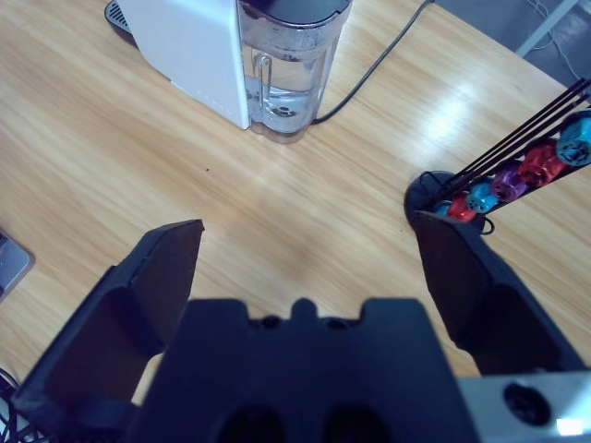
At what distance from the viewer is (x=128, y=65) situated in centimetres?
37.5

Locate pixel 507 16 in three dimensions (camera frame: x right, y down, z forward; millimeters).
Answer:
(1311, -1404, 1692)

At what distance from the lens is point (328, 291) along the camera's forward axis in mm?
326

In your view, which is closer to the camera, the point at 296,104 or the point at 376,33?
the point at 296,104

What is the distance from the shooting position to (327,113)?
1.280 ft

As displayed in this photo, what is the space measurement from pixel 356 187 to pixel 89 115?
36.0 cm

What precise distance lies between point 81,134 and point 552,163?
49.0cm

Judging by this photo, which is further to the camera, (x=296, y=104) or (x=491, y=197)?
(x=296, y=104)

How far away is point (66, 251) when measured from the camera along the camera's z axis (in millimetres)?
303

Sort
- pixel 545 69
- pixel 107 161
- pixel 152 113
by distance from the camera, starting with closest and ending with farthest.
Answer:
pixel 107 161
pixel 152 113
pixel 545 69

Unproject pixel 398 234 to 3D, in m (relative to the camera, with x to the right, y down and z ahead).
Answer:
(0.124, 0.000, 0.356)

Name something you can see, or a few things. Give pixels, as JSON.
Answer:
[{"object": "clear water tank", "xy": [291, 65]}]

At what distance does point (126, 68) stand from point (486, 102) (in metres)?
0.541

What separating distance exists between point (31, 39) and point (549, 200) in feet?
2.591

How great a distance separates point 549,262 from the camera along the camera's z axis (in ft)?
1.219

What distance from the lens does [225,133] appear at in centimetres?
36.6

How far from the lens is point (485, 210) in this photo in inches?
10.54

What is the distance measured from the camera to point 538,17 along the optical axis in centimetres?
174.2
